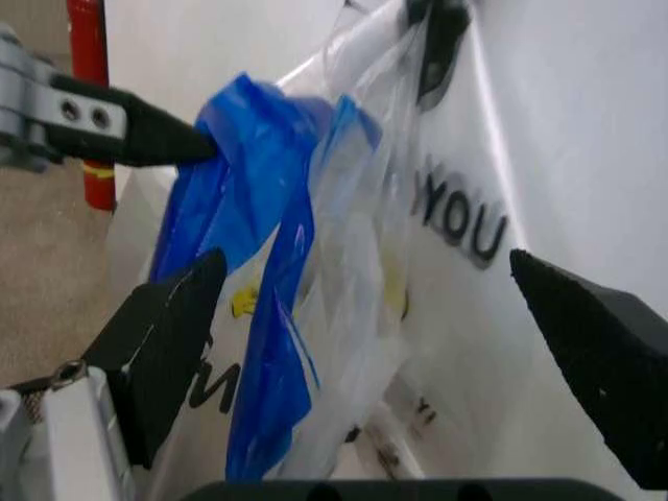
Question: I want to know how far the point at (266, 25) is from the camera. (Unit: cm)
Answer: Its depth is about 44.2 cm.

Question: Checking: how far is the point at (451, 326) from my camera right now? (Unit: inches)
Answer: Roughly 11.5 in from the viewpoint.

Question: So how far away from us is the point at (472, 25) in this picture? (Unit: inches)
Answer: The point at (472, 25) sits about 10.5 in away.

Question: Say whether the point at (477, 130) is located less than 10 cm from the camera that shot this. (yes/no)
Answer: No.

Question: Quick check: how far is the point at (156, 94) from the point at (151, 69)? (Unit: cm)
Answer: Looks like 3.6 cm.

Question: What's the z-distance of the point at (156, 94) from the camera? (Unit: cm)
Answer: It's roughly 66.2 cm from the lens.

